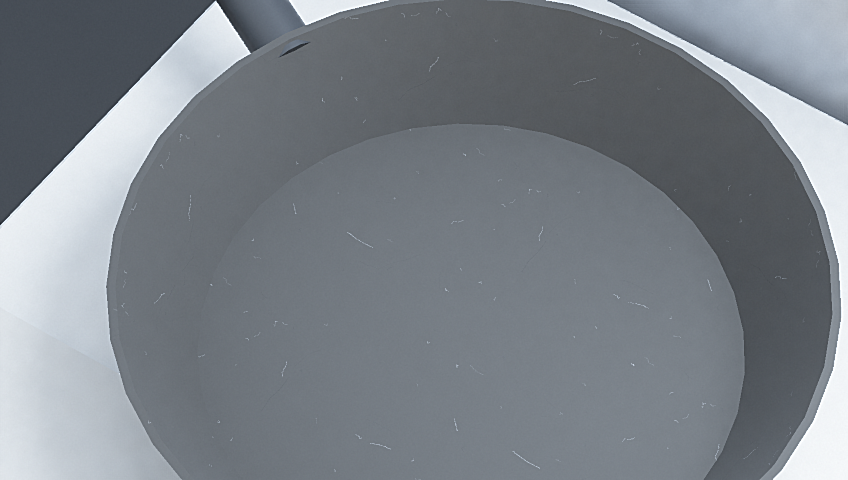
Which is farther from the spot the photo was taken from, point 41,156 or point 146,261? Point 41,156.
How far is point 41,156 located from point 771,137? 1063 mm.
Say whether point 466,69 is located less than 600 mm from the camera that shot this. No.
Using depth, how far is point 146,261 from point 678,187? 190 mm.
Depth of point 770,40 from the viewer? 944 mm.
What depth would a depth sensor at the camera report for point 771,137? 882 mm.
